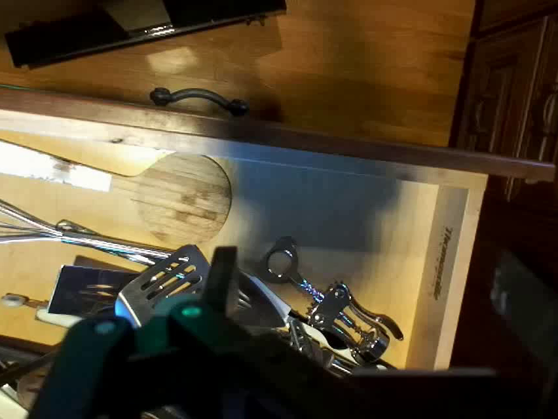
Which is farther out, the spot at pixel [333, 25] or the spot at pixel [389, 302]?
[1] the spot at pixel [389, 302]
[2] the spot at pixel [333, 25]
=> 2
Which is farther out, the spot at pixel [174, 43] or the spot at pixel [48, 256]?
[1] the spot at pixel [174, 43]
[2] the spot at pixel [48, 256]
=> 1
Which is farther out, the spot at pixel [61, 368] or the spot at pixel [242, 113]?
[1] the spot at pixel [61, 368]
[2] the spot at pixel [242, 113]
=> 2
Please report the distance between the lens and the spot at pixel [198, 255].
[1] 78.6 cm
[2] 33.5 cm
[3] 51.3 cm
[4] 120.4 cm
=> 3
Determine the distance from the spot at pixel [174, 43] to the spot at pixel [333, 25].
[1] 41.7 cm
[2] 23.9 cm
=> 1
